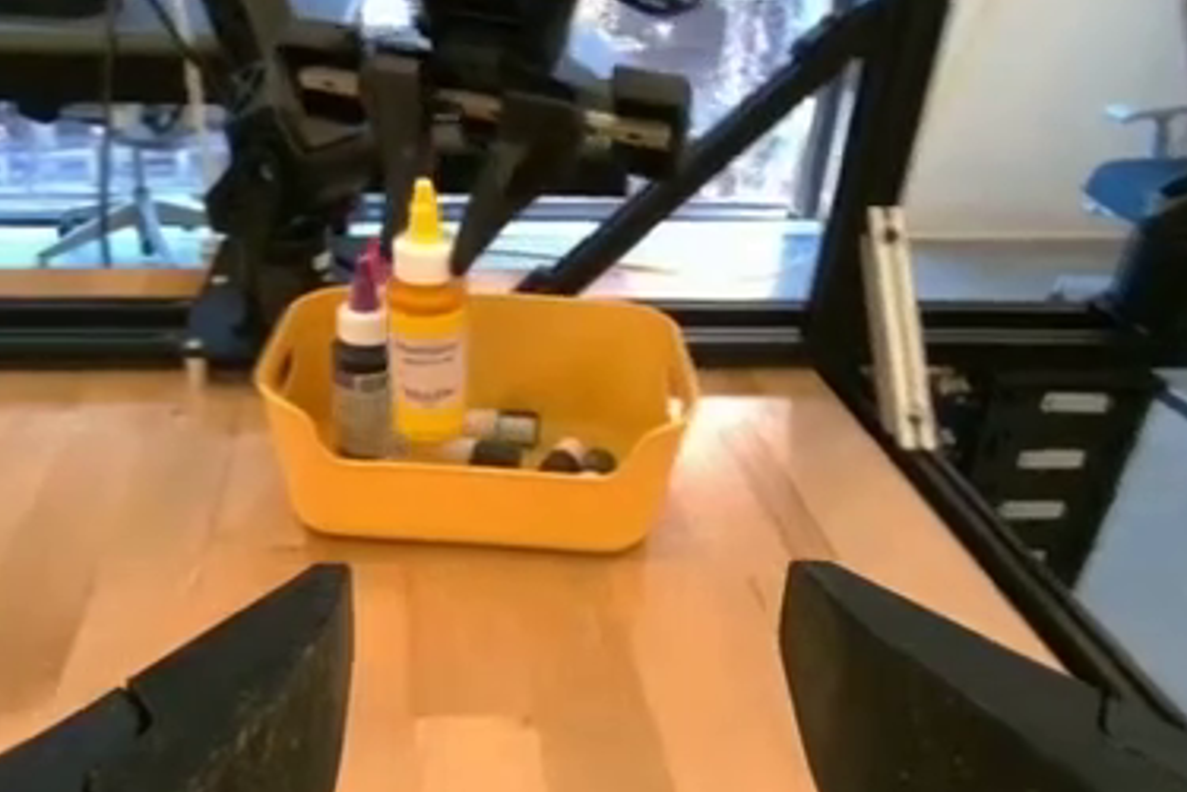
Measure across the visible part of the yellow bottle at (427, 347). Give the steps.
Actual size ~ 12.1 cm
Edges: (421, 179), (431, 441)
Size in pixels = sqrt((431 - 421)**2 + (441 - 179)**2) = 262 px
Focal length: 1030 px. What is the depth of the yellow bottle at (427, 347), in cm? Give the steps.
Depth = focal length * actual size / size in pixels = 1030 * 12.1 / 262 = 47.6 cm
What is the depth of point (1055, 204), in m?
3.075
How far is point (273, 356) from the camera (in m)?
0.494
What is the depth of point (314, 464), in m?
0.470
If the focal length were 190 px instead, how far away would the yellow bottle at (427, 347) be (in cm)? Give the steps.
Depth = focal length * actual size / size in pixels = 190 * 12.1 / 262 = 8.8 cm
